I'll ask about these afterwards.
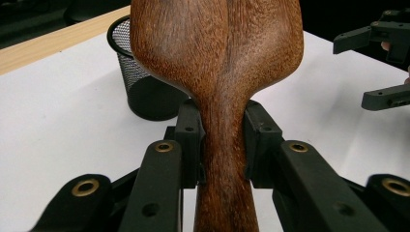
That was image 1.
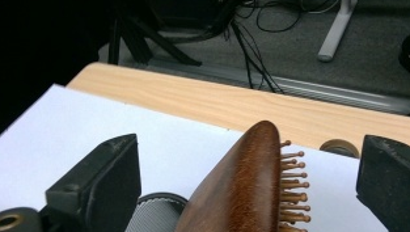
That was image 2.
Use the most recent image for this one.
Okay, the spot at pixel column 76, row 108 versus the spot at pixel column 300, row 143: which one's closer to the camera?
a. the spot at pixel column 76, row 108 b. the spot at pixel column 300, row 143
b
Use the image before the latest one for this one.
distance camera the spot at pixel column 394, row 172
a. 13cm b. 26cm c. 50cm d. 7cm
b
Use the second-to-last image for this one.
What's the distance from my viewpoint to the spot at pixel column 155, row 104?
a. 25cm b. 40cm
a
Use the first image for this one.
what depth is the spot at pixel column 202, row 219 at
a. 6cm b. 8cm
b
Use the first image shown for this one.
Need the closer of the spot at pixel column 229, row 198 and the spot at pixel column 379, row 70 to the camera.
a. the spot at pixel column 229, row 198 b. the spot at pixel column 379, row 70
a
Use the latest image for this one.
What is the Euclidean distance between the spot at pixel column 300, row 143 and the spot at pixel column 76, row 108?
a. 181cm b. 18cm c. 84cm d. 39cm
d
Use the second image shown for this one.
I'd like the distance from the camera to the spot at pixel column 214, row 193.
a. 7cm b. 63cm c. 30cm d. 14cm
d
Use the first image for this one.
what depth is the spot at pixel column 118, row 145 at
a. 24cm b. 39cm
a
